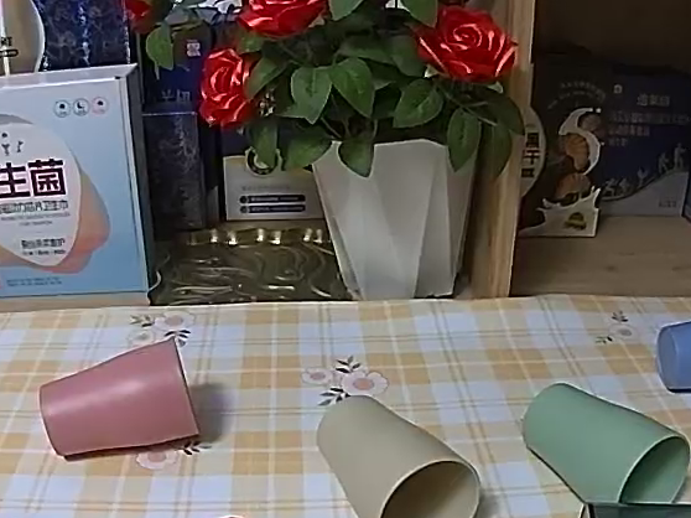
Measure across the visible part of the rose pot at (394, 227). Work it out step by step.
Actual size ≈ 13.3 cm
Opposite edges: (328, 227), (466, 215)
Apparent size = sqrt((466 - 328)^2 + (227 - 215)^2) = 139 px
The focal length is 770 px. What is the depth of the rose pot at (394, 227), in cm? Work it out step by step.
Depth = focal length * actual size / apparent size = 770 * 13.3 / 139 = 73.7 cm
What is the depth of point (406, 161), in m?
0.67
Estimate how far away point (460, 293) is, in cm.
78.9
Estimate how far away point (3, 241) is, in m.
0.75
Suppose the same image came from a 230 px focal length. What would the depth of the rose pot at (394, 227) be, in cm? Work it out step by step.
Depth = focal length * actual size / apparent size = 230 * 13.3 / 139 = 22.0 cm
